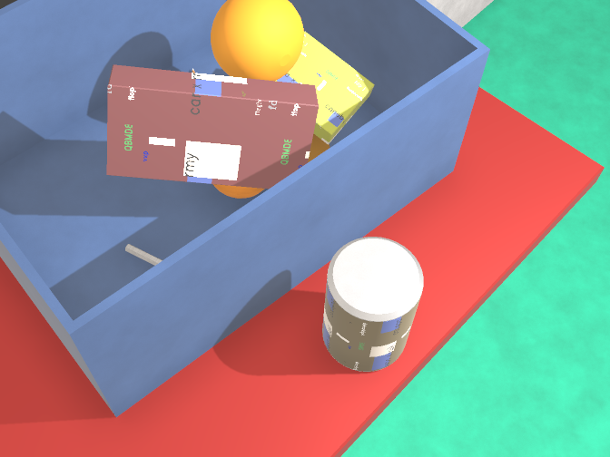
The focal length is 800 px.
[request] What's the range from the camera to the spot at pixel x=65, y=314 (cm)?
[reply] 52.8 cm
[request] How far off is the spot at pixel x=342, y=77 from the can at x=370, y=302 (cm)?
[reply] 24.9 cm
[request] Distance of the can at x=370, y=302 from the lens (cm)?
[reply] 60.4 cm
